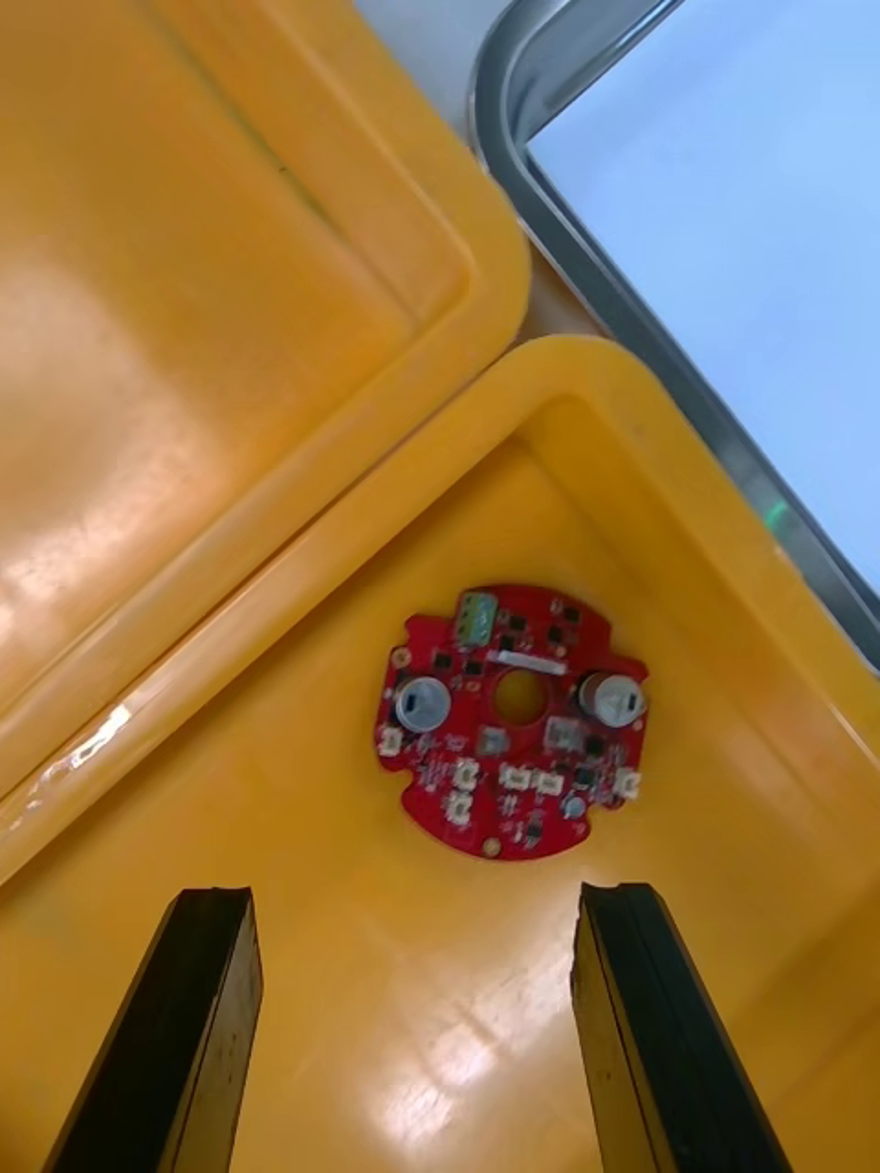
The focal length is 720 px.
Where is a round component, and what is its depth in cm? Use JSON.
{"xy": [420, 702], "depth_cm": 21.9}
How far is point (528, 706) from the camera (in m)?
0.244
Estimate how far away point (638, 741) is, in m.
0.245
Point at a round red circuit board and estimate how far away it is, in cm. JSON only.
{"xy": [472, 772], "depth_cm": 23.1}
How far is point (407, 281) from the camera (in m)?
0.214
